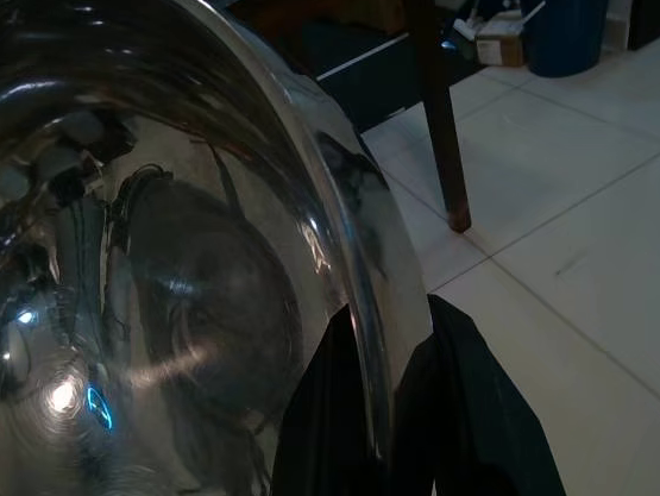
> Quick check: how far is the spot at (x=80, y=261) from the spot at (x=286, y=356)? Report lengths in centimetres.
Roughly 8.0 cm.
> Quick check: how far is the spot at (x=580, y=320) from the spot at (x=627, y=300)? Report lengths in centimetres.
Roughly 9.1 cm.
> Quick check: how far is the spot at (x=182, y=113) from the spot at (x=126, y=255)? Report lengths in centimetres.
Roughly 5.2 cm.
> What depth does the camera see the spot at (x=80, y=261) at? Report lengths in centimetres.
Roughly 15.4 cm.
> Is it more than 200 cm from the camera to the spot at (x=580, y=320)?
No.
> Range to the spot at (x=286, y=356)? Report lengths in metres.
Roughly 0.119 m.
